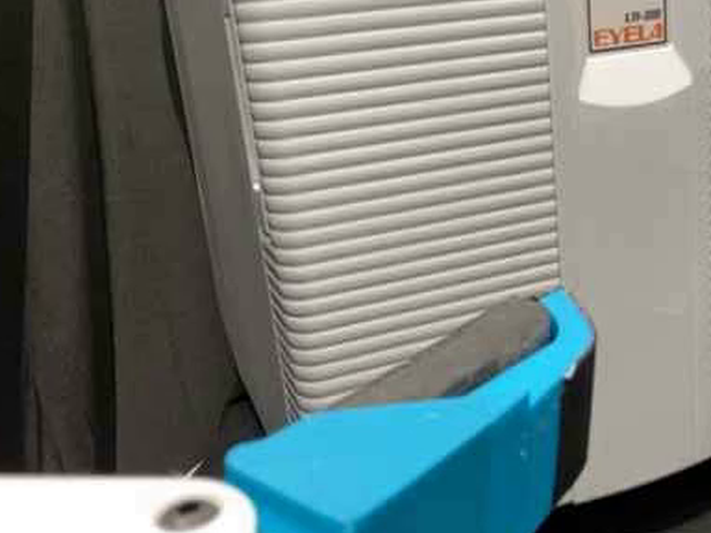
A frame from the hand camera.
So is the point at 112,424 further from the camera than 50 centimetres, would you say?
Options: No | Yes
Yes
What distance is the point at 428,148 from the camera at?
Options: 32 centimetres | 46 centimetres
32 centimetres
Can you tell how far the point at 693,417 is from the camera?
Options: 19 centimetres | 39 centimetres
39 centimetres
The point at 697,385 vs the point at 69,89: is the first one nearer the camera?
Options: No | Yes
Yes
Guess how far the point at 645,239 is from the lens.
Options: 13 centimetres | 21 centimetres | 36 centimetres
36 centimetres
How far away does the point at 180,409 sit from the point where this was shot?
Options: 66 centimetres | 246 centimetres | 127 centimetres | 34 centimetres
66 centimetres
